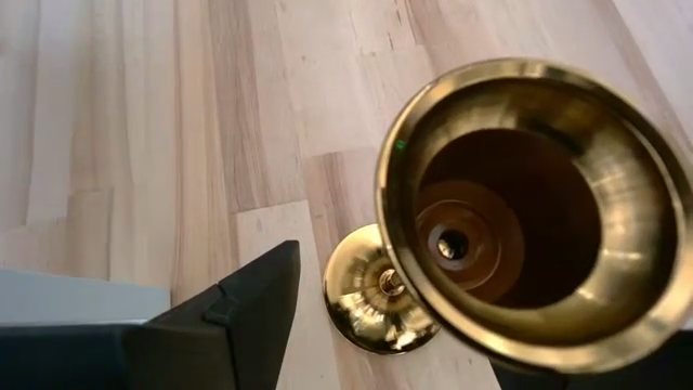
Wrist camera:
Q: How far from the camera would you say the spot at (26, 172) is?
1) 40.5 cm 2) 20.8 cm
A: 2
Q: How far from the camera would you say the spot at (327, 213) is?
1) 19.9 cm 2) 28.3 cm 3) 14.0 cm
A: 1
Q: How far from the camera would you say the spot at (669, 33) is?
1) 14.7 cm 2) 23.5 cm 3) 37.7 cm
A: 2
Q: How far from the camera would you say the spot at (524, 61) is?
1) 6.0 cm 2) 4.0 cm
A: 2
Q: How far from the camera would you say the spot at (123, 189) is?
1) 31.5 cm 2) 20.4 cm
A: 2
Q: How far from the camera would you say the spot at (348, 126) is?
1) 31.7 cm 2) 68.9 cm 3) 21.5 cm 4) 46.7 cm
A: 3
